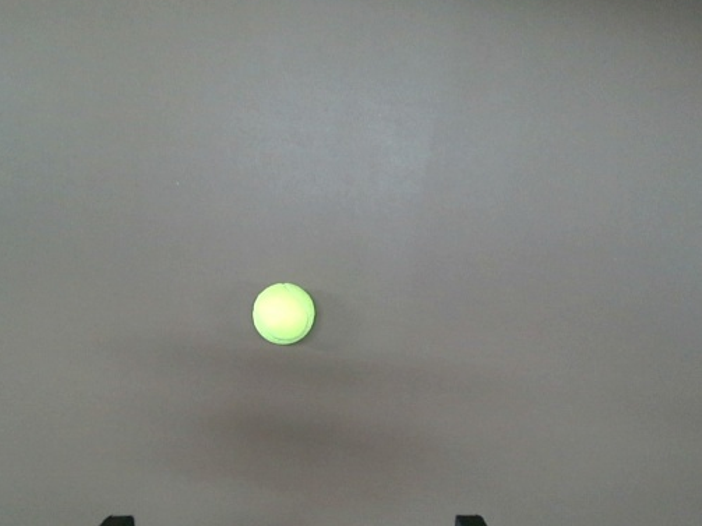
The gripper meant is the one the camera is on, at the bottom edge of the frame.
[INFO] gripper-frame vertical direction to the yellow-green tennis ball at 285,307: up
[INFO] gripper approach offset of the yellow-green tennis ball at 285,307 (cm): 40.3
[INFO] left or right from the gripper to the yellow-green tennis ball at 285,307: left
